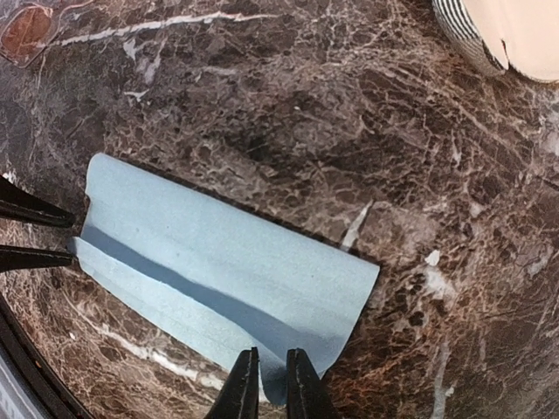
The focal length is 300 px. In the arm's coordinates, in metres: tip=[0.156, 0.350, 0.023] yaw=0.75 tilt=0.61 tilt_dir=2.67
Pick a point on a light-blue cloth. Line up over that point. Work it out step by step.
Light-blue cloth: at (231, 283)
Going straight down, the gripper lands at: (272, 361)
Error right in the image ≈ -0.019 m
Error up in the image ≈ 0.026 m
Image right, in the arm's axes = (cos(yaw), sin(yaw)) = (cos(0.75), sin(0.75)) = (0.732, 0.682)
Image up, in the arm's axes = (-sin(yaw), cos(yaw)) = (-0.682, 0.732)
Move = error right × image right + error up × image up = -0.019 × (0.732, 0.682) + 0.026 × (-0.682, 0.732) = (-0.032, 0.006) m
New position = tip + move = (0.156, 0.350) + (-0.032, 0.006) = (0.124, 0.356) m
Distance to move = √((-0.032)² + 0.006²) = 0.033 m
Lined up to begin with (within 0.02 m)? 0.033 ≥ 0.02, so no
